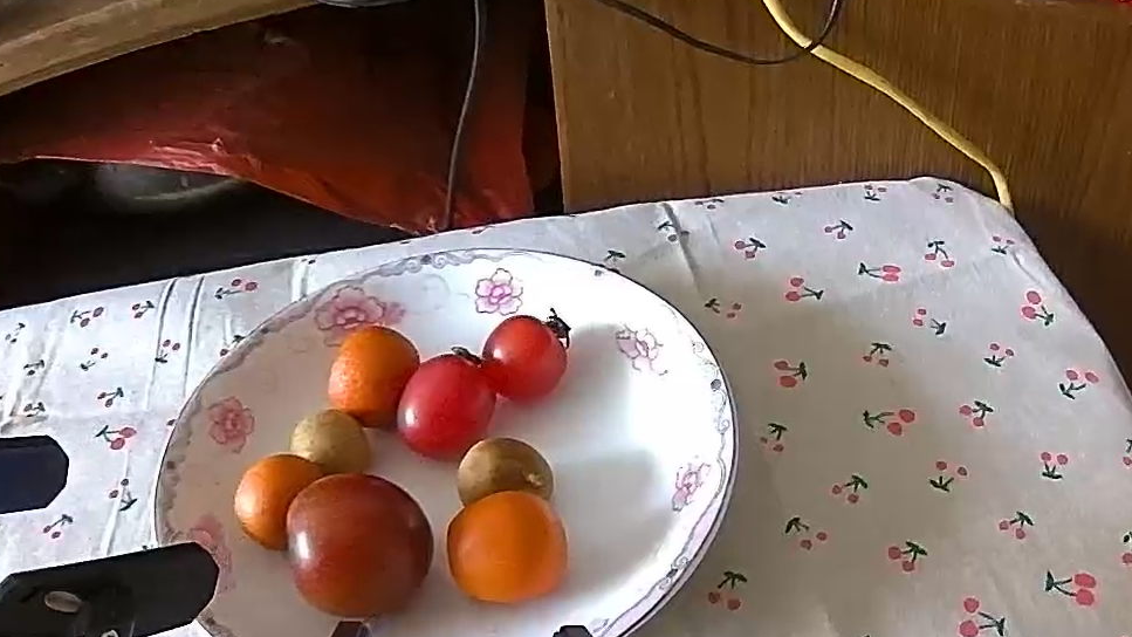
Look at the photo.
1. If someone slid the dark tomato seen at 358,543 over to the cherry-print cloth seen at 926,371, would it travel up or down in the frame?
Up.
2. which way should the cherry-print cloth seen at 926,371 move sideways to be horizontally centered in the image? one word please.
Left.
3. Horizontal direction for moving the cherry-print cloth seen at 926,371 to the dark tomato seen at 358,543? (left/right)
Left.
